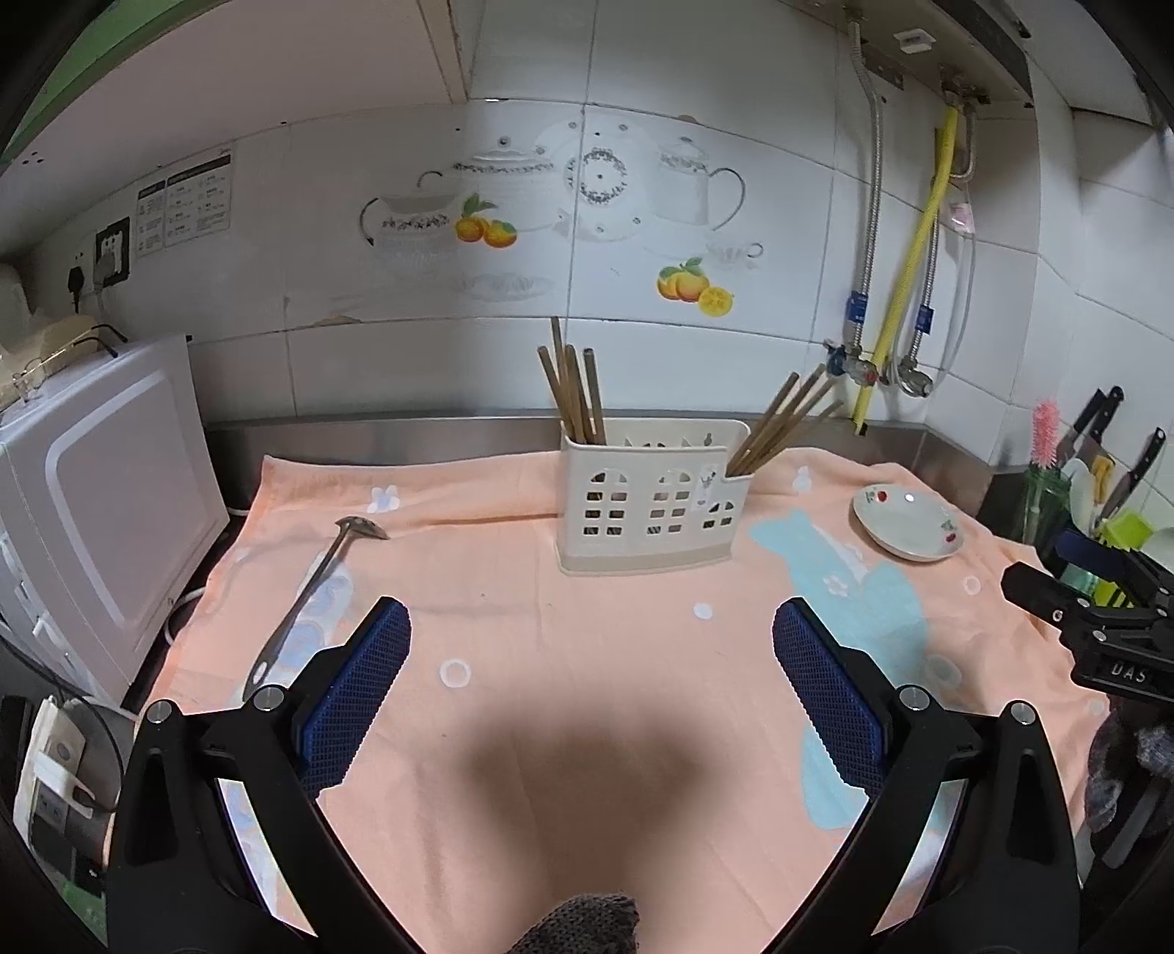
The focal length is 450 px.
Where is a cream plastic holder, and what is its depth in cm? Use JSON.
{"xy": [650, 501], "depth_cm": 41.5}
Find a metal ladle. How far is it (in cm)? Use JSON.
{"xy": [352, 525], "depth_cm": 41.8}
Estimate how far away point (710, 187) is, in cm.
42.8
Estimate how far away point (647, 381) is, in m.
0.534
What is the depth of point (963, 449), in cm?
57.0
